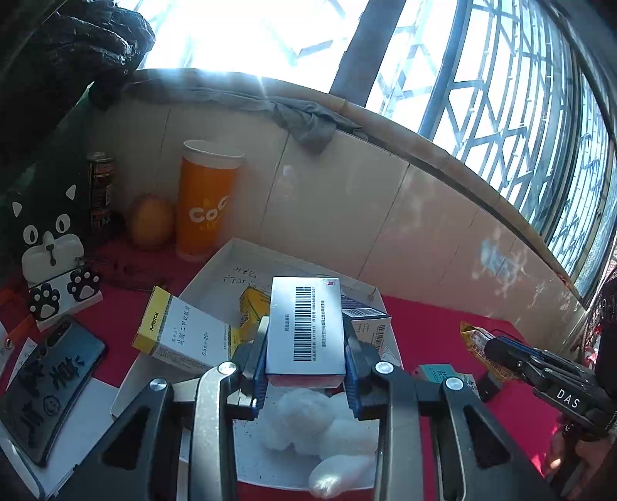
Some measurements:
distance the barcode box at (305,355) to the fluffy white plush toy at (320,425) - 0.091 m.
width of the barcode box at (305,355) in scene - 0.033 m.
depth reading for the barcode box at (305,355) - 0.092 m.
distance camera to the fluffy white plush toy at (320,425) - 0.139 m.
